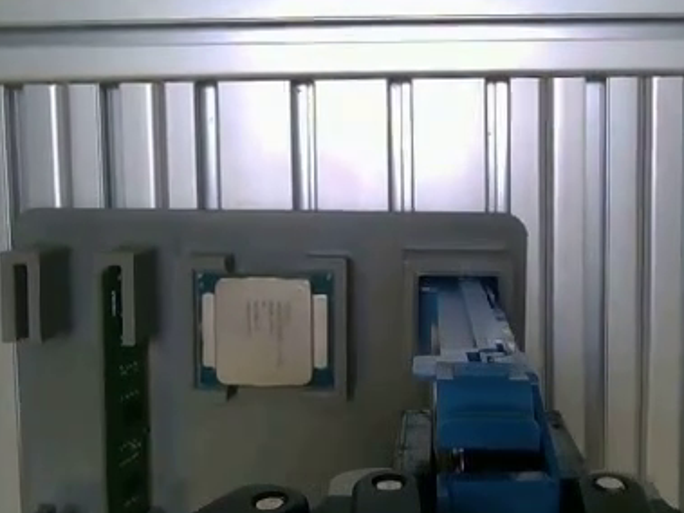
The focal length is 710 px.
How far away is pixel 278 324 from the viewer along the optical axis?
0.914 feet

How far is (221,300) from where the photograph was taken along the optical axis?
0.281 metres

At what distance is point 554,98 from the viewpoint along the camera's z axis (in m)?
0.276

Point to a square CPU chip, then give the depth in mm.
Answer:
(268,333), 280 mm

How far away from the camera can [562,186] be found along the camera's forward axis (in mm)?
278

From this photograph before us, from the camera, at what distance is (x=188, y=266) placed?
287 millimetres

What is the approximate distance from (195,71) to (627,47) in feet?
0.570

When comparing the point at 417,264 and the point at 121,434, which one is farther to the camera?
the point at 121,434

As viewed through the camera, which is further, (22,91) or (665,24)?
(22,91)

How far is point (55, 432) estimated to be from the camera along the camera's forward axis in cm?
30.9

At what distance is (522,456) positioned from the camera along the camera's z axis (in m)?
0.123

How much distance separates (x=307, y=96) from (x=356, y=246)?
64 millimetres

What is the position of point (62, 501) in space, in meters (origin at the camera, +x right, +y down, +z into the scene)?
(-0.114, 0.100, 0.312)

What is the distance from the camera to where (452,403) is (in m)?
0.128

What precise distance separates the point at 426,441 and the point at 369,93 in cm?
18.0

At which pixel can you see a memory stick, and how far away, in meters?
(123,391), 0.285 meters

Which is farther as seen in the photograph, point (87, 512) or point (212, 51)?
point (87, 512)

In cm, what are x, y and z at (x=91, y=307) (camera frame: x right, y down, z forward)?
(-10.0, 2.0, 30.1)

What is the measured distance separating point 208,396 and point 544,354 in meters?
0.138
